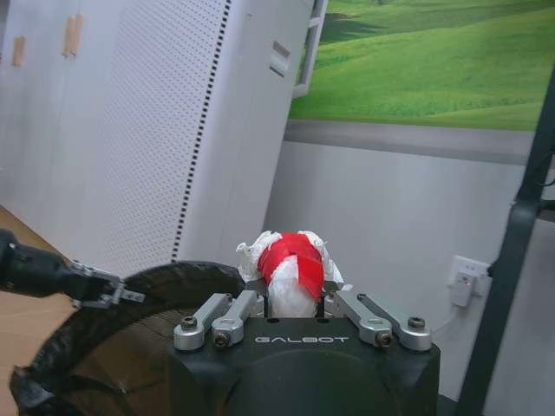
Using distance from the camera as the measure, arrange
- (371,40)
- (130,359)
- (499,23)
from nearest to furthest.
(130,359), (499,23), (371,40)

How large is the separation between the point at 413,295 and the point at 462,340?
16.0 centimetres

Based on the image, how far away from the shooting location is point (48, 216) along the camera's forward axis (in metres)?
1.395

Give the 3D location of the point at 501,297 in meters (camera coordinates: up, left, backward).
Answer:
(-0.154, -0.405, -0.588)

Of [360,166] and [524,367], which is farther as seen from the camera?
[360,166]

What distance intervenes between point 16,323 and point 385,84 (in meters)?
1.256

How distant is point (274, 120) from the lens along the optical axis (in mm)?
927

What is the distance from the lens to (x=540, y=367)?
2.492 ft

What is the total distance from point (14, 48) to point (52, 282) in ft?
7.200

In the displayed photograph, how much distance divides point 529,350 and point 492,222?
0.307 meters

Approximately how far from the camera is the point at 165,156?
83.9 centimetres

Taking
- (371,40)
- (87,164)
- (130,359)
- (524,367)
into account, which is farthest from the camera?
(87,164)

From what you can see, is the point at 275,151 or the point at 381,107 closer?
the point at 275,151

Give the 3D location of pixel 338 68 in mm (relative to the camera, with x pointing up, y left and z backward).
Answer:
(490, -230, -1160)

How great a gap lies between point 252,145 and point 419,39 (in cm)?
60.4

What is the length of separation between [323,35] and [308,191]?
56.4 cm

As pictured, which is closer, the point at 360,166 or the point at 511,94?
the point at 511,94

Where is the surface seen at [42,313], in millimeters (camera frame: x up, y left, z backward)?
(-299, 661, -969)

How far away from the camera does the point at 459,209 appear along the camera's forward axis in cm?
89.3

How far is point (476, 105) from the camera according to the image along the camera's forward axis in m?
0.886

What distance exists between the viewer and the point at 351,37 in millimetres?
1138

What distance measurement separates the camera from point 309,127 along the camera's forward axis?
1.219m

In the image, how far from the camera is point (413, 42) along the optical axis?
3.295ft
